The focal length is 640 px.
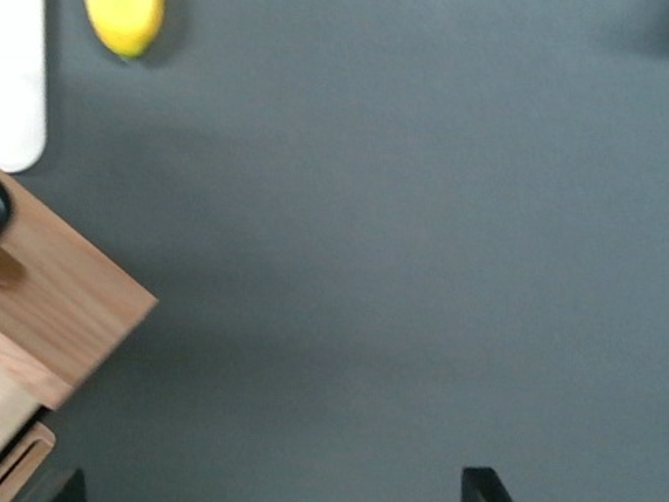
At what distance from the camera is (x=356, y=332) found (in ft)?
1.929

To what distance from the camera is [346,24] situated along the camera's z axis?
0.524 meters

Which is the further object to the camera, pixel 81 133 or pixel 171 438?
pixel 171 438

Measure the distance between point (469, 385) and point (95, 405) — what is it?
1.175ft

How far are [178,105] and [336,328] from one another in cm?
24.2

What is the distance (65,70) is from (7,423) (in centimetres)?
33.6

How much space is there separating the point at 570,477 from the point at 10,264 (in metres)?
0.551

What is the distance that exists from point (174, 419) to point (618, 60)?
0.508m

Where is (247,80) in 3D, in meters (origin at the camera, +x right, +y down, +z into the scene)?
(-0.073, -0.143, 0.533)

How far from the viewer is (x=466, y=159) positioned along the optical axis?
0.551 m

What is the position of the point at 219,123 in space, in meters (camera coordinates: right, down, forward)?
(-0.098, -0.108, 0.541)

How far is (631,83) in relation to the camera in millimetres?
538

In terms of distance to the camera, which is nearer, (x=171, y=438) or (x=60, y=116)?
(x=60, y=116)

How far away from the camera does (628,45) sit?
1.740 feet

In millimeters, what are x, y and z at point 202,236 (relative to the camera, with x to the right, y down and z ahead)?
(-118, -13, 565)

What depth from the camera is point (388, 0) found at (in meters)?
0.520

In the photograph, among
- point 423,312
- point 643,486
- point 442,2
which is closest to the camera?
point 442,2

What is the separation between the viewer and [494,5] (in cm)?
52.2

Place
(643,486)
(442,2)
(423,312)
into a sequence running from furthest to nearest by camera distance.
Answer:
(643,486)
(423,312)
(442,2)

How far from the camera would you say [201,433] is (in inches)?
24.11

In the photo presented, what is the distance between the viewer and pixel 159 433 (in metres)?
0.612

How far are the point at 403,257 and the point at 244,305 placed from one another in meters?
0.150
